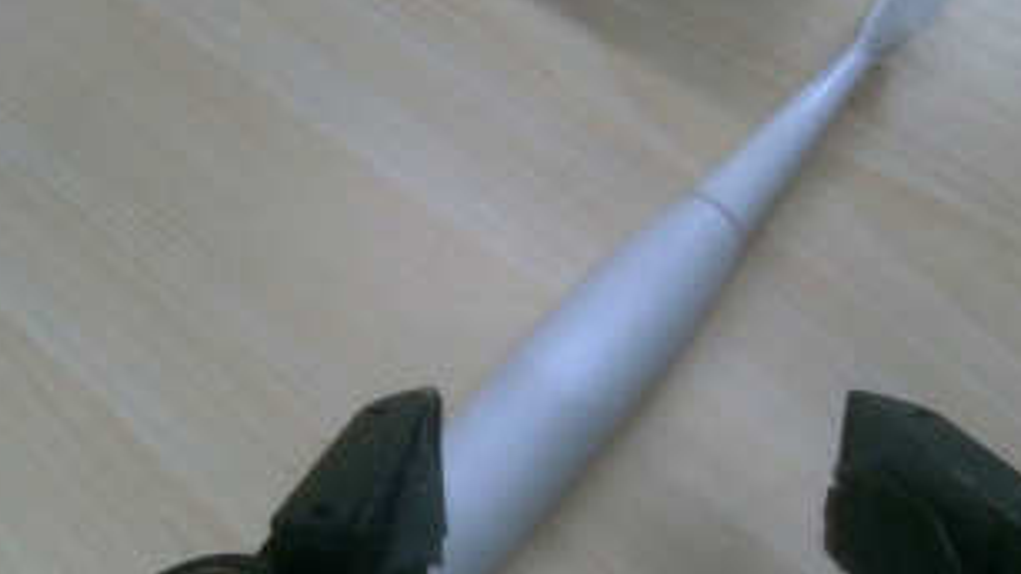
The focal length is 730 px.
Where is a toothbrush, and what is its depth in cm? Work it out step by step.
Position in the image: (602, 345)
Endpoints: (602, 265), (688, 339)
Span in the image = √((688 − 602)² + (339 − 265)²) = 113 px
Actual span ≈ 2.4 cm
Depth = focal length × actual span ÷ span in the image = 730 × 2.4 ÷ 113 = 15.5 cm
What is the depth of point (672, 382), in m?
0.15
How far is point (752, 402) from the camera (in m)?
0.15
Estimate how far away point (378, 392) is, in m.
0.16
